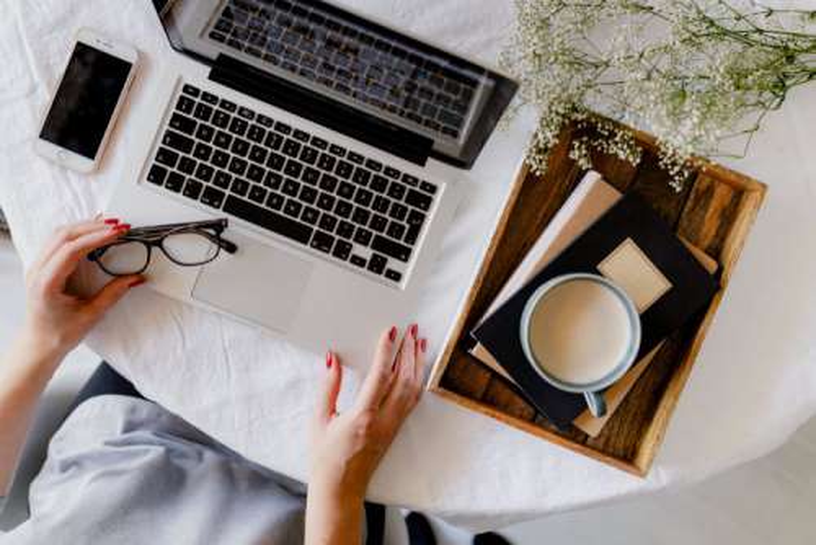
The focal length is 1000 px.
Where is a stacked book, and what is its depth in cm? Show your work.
Position in the image: (614, 256)
Edges: (513, 381), (663, 224)
Span in the image = √((663 - 513)² + (381 - 224)²) = 217 px
Actual span ≈ 20.2 cm
Depth = focal length × actual span / span in the image = 1000 × 20.2 / 217 = 93.1 cm
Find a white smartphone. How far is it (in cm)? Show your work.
Position in the image: (87, 101)
Edges: (62, 165), (111, 39)
Span in the image = √((111 - 62)² + (165 - 39)²) = 135 px
Actual span ≈ 13.4 cm
Depth = focal length × actual span / span in the image = 1000 × 13.4 / 135 = 99.3 cm
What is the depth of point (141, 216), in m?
0.983
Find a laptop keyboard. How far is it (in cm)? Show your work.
Position in the image: (291, 183)
Edges: (164, 131), (418, 235)
Span in the image = √((418 - 164)² + (235 - 131)²) = 274 px
Actual span ≈ 27.0 cm
Depth = focal length × actual span / span in the image = 1000 × 27.0 / 274 = 98.5 cm
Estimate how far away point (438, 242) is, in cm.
98.3
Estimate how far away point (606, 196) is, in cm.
94.0
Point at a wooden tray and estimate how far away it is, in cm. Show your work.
Position in the image: (666, 377)
Edges: (510, 423), (702, 162)
Span in the image = √((702 - 510)² + (423 - 162)²) = 324 px
Actual span ≈ 31.2 cm
Depth = focal length × actual span / span in the image = 1000 × 31.2 / 324 = 96.3 cm
